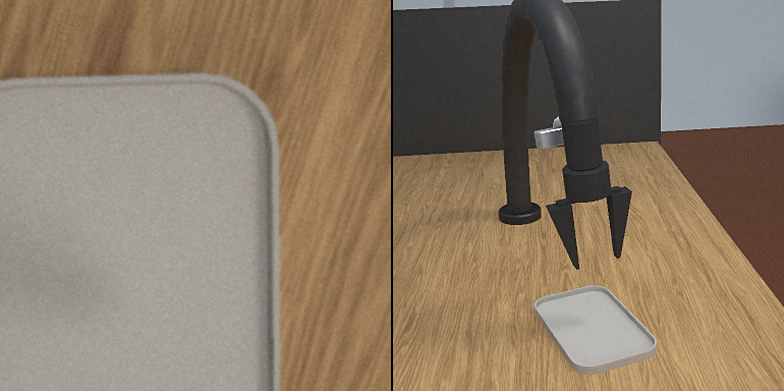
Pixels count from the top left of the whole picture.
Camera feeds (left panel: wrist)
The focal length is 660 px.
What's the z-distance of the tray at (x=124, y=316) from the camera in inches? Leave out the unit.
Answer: 10.0
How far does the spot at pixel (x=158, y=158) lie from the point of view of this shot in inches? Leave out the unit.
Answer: 9.9
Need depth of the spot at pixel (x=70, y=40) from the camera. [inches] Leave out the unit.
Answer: 9.7
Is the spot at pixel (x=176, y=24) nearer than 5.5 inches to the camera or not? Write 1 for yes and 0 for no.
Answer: 0
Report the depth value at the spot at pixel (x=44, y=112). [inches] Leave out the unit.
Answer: 9.6
